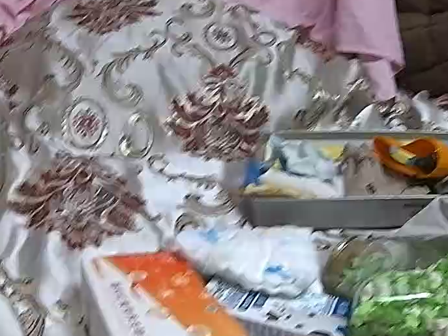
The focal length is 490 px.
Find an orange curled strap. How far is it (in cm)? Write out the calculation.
Position in the image: (412, 158)
Edge pixels: (414, 179), (416, 139)
Span in pixels = sqrt((416 - 414)**2 + (179 - 139)**2) = 40 px
Real span ~ 4.7 cm
Depth = focal length * real span / span in pixels = 490 * 4.7 / 40 = 57.6 cm
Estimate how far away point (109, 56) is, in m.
0.65
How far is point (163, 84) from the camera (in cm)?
67.0
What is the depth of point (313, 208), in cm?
49.8
